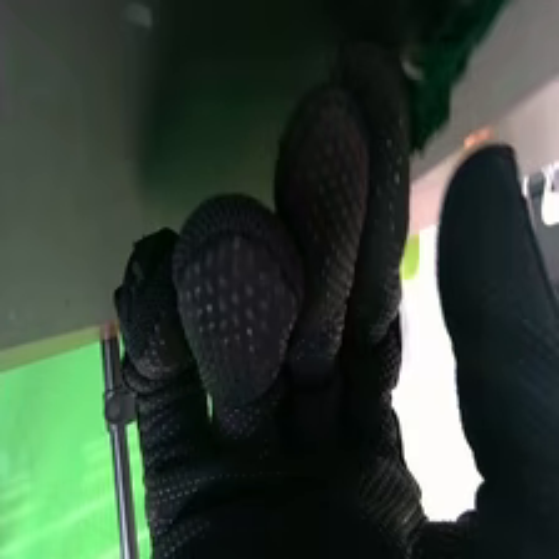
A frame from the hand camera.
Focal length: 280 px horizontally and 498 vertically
Query: Looking at this photo, what's the depth of pixel (56, 527)? Roughly is fine.
Result: Roughly 962 mm
Query: Looking at this photo, what's the depth of pixel (91, 390)? Roughly is fine.
Result: Roughly 1042 mm
Query: Looking at this photo, what's the depth of pixel (31, 370)? Roughly is fine.
Result: Roughly 980 mm
